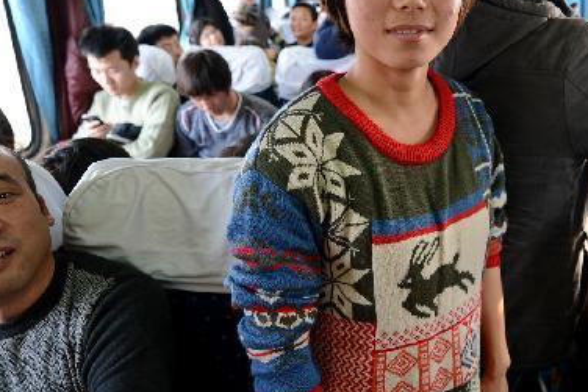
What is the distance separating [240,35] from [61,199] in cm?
616

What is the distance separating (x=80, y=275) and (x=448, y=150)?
960 mm

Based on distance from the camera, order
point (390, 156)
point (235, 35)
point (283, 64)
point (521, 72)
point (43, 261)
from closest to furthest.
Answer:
point (390, 156) → point (521, 72) → point (43, 261) → point (283, 64) → point (235, 35)

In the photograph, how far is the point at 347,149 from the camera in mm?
940

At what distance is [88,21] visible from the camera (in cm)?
487

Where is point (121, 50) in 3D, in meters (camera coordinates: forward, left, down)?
(3.96, 1.14, -1.03)

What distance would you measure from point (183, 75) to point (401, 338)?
2.89 metres

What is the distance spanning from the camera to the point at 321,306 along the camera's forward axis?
1.05m

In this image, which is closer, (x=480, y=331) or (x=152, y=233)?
(x=480, y=331)

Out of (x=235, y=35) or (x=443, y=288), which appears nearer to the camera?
(x=443, y=288)

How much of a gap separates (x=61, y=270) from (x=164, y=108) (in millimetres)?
2789

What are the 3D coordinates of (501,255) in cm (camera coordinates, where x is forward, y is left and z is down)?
(135, -57, 16)

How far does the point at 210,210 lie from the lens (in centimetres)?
145

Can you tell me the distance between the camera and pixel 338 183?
0.93 metres

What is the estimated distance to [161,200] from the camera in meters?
1.49

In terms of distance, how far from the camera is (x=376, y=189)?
951 millimetres

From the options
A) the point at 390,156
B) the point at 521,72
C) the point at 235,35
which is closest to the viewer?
the point at 390,156

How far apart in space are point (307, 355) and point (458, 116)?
0.57m

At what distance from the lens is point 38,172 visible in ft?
5.22

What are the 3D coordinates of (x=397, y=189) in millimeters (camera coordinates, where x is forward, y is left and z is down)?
(955, -201, -12)

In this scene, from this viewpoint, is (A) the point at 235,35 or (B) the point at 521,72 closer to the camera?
(B) the point at 521,72

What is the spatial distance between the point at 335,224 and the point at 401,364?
0.34 meters

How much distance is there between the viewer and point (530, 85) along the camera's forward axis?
1159 mm
